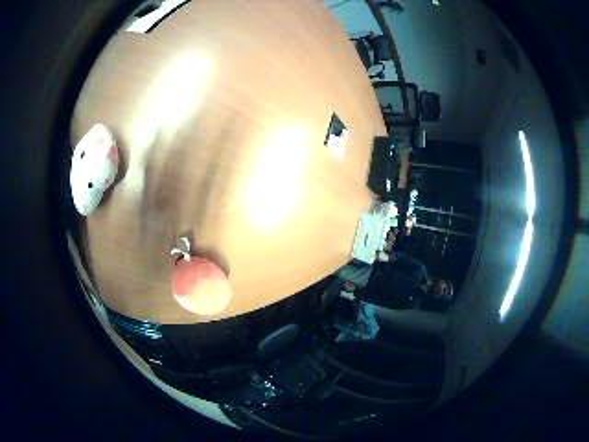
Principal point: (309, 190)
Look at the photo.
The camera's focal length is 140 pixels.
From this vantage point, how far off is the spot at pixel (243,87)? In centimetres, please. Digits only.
24.5

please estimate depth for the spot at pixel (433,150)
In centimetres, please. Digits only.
329.3

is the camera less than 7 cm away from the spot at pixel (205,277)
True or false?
false

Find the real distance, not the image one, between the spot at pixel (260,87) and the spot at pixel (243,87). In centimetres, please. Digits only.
4.4

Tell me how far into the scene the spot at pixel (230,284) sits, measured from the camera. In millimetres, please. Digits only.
281

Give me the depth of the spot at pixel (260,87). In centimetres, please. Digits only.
27.4

